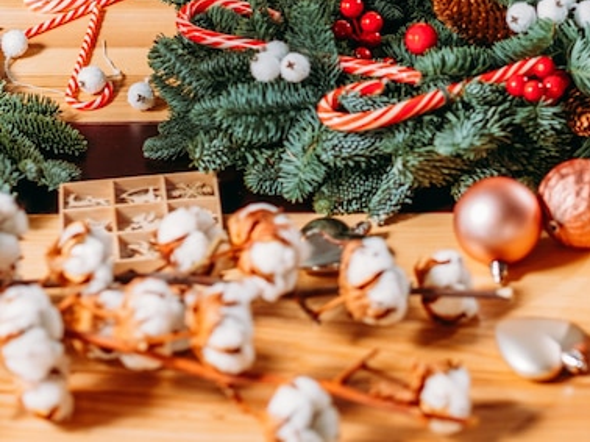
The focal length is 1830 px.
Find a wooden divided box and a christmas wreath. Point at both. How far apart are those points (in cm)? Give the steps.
Wooden divided box: pixel (136, 210), depth ≈ 128.6 cm
Christmas wreath: pixel (405, 49), depth ≈ 134.2 cm
Difference across the image ≈ 21.9 cm
Depth difference = 134.2 - 128.6 = 5.6 cm
Total distance = √(difference across the image² + depth difference²) = √(21.9² + 5.6²) = 22.6 cm
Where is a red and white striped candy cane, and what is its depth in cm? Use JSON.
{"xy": [403, 106], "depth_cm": 126.4}
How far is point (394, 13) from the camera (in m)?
1.401
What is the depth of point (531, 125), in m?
1.285
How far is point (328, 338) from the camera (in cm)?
118.8
